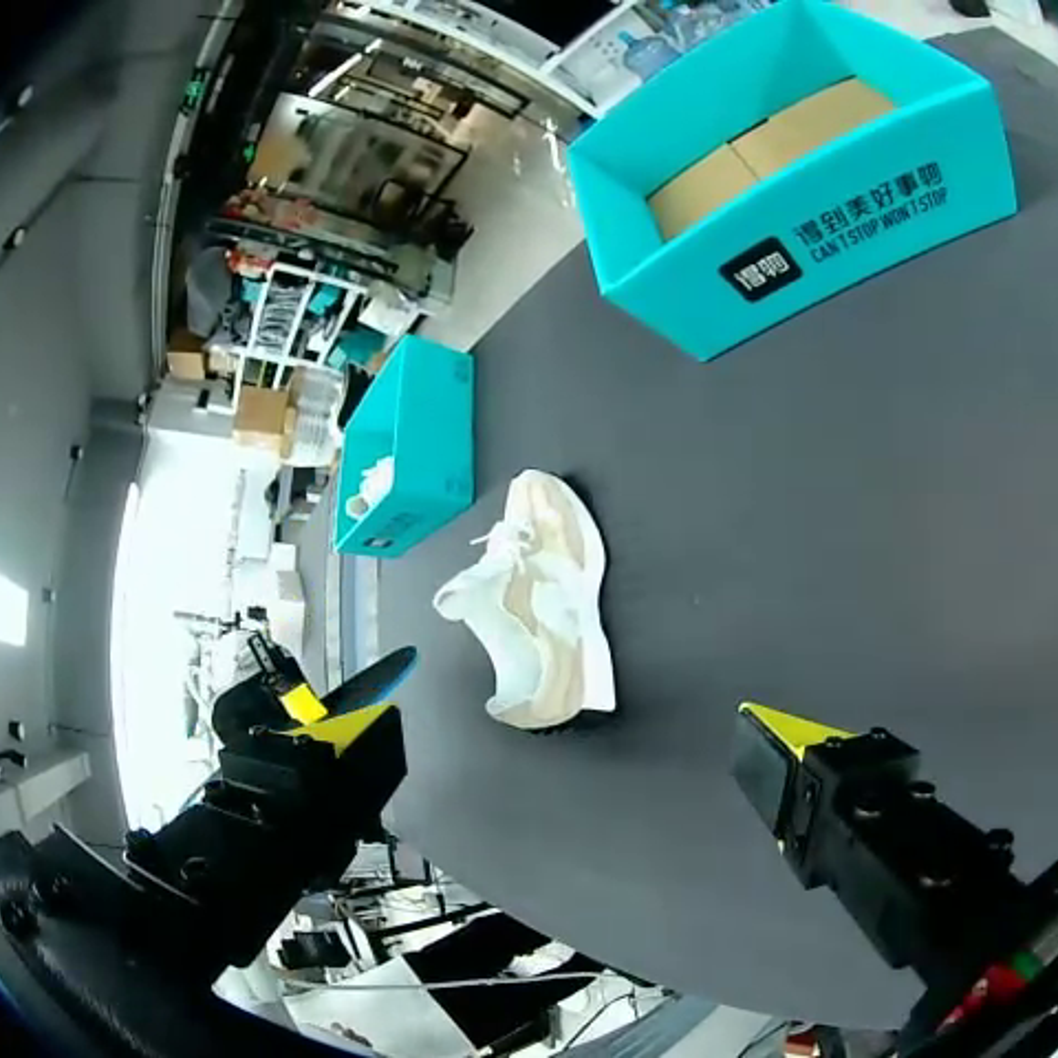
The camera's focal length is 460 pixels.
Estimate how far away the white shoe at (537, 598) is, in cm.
46.6
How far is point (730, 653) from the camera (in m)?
0.36
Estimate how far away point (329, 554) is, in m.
1.56
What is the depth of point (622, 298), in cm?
32.7
